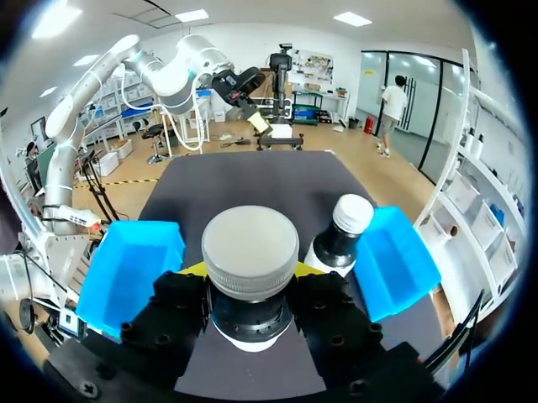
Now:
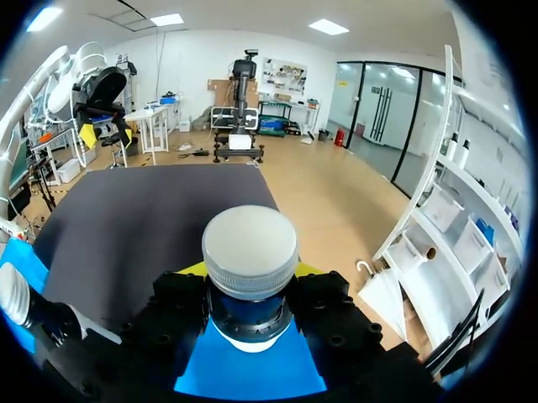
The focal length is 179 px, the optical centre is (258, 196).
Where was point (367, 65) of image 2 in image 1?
[391, 55]
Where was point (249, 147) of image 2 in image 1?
[290, 135]
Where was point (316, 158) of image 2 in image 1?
[348, 145]
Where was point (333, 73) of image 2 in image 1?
[358, 62]
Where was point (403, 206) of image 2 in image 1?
[429, 192]
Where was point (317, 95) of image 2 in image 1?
[344, 84]
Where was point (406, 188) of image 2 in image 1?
[432, 175]
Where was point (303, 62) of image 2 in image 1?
[330, 52]
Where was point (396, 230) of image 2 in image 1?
[425, 211]
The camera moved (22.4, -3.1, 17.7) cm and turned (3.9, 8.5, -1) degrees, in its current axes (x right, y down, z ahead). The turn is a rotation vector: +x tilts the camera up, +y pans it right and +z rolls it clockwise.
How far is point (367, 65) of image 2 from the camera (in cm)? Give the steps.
Match in image 1: (391, 55)
Lens distortion: too large to triangulate
Estimated depth ≈ 258.1 cm
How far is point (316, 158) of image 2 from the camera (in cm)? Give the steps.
Match in image 1: (348, 145)
Lens distortion: too large to triangulate
Estimated depth ≈ 298.9 cm
